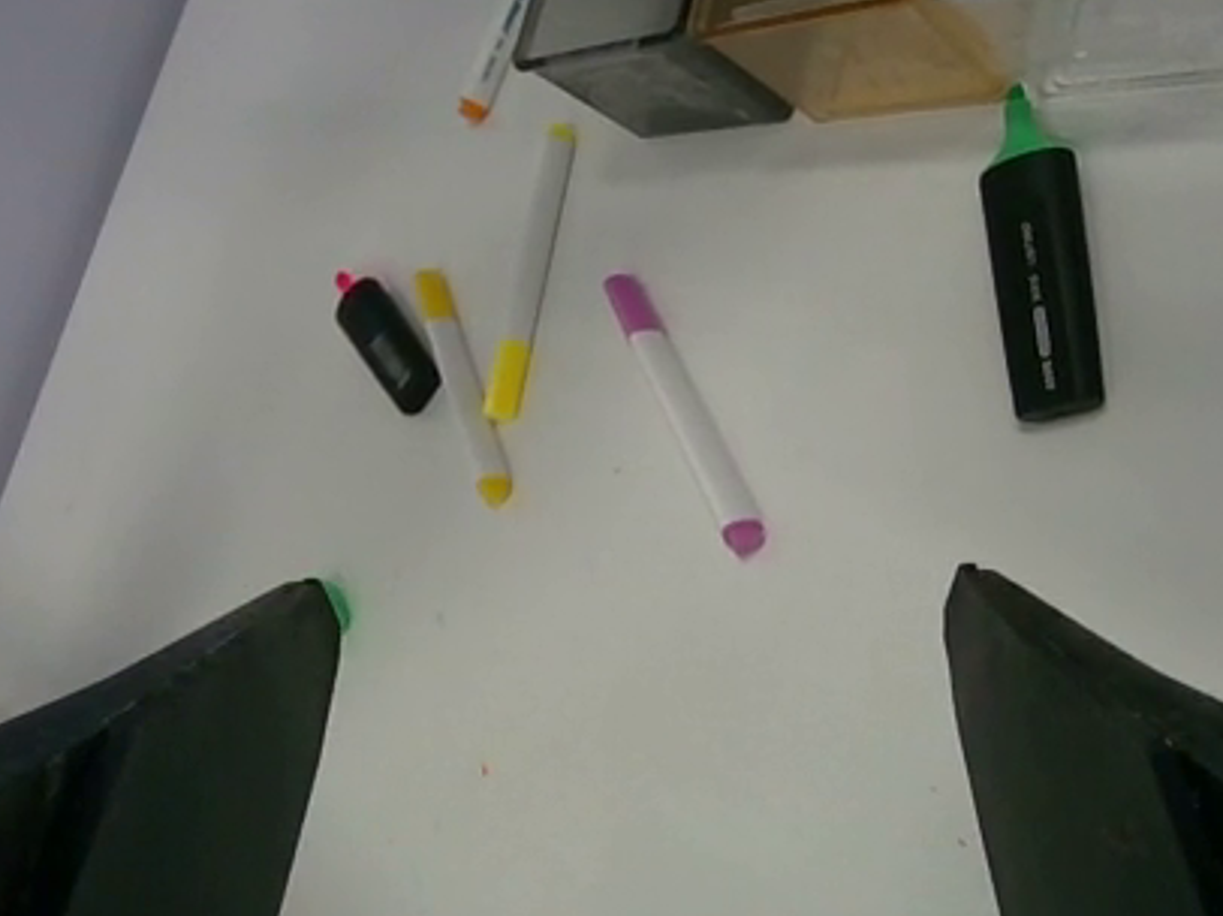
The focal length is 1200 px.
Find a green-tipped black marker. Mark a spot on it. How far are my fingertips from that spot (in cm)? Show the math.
Where the fingertips would meet: at (638, 600), depth ≈ 14.9 cm
Green-tipped black marker: at (1031, 188), depth ≈ 32.2 cm
Forward = object depth - fingertip depth = 32.2 - 14.9 = 17.3 cm
Right of the fingertips ≈ 10.0 cm
Down from the fingertips ≈ -8.9 cm
Total distance = sqrt(forward^2 + right^2 + down^2) = sqrt(17.3^2 + 10.0^2 + (-8.9)^2) = 21.9 cm
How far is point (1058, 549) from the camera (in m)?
0.307
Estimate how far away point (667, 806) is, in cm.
36.6
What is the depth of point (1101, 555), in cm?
29.9
